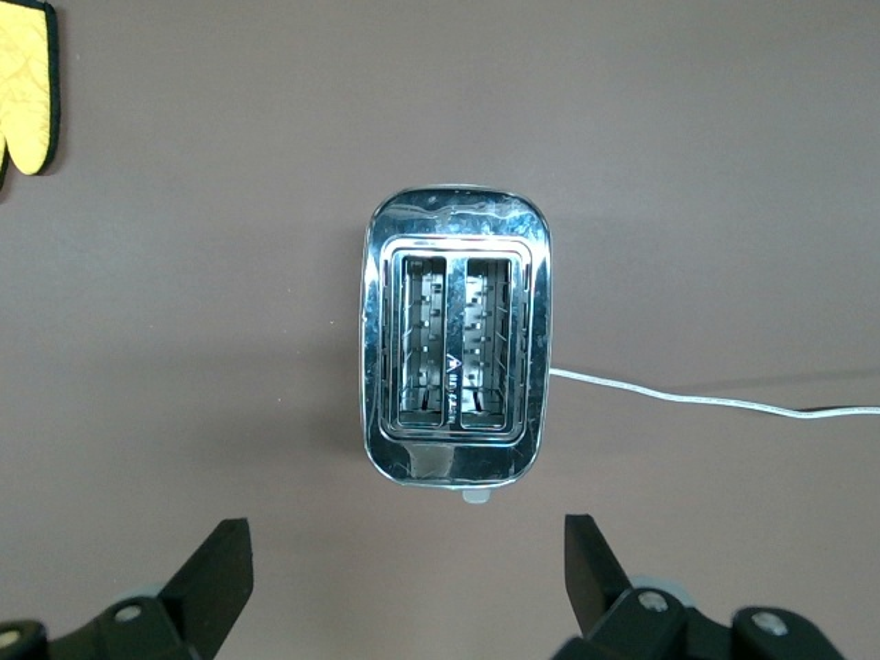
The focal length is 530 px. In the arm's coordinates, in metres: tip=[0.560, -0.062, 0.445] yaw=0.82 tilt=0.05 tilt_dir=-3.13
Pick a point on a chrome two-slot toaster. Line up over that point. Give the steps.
Chrome two-slot toaster: at (458, 355)
Where the gripper would land: (437, 376)
Gap right in the picture ≈ 0.017 m
Gap up in the picture ≈ 0.017 m
Picture right, in the arm's axes = (cos(yaw), sin(yaw)) = (cos(0.82), sin(0.82)) = (0.682, 0.731)
Picture up, in the arm's axes = (-sin(yaw), cos(yaw)) = (-0.731, 0.682)
Move = gap right * picture right + gap up * picture up = 0.017 * (0.682, 0.731) + 0.017 * (-0.731, 0.682) = (-0.001, 0.024) m
New position = tip + move = (0.560, -0.062) + (-0.001, 0.024) = (0.559, -0.038) m
Distance to move = sqrt((-0.001)^2 + 0.024^2) = 0.024 m
Lined up before moving (within 0.02 m)? 0.024 >= 0.02, so no
